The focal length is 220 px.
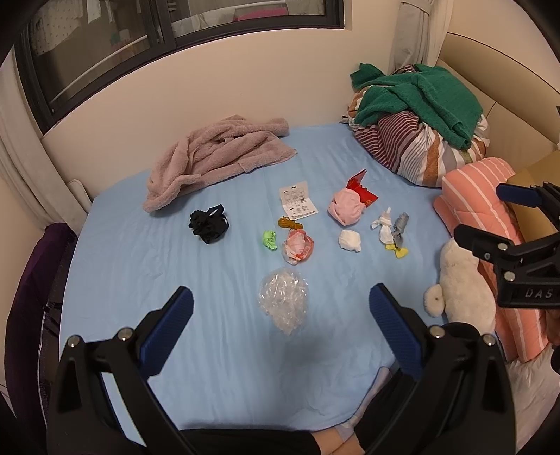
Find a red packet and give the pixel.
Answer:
[361, 188]

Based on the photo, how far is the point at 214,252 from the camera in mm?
576

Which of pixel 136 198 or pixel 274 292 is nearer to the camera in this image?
pixel 274 292

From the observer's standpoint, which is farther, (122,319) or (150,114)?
(150,114)

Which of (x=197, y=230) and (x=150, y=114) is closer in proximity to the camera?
(x=197, y=230)

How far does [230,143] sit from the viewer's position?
29.45 inches

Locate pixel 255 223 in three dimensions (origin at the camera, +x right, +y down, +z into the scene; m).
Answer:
(-0.071, -0.012, 0.620)

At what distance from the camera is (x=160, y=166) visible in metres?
0.61

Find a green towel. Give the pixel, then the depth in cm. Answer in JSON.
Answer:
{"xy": [437, 103], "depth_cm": 48.3}

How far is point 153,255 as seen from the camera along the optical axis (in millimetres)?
590

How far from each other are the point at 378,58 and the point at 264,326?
1159 mm

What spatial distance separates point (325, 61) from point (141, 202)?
97.4 centimetres

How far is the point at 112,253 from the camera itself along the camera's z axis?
611 millimetres

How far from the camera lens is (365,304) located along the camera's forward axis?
0.45m

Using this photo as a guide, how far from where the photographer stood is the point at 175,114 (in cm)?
75.2

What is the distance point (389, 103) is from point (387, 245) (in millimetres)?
493

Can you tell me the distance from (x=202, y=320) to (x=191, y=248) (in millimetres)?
218

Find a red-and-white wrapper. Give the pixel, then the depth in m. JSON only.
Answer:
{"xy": [297, 247], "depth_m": 0.500}

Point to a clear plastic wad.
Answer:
(284,300)

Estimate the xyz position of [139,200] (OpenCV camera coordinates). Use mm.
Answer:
(-586, -111, 762)

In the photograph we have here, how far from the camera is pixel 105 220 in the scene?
2.390 feet

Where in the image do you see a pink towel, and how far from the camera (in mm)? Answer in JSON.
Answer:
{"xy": [216, 157], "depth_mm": 731}

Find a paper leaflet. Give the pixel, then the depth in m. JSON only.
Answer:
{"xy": [298, 203], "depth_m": 0.650}
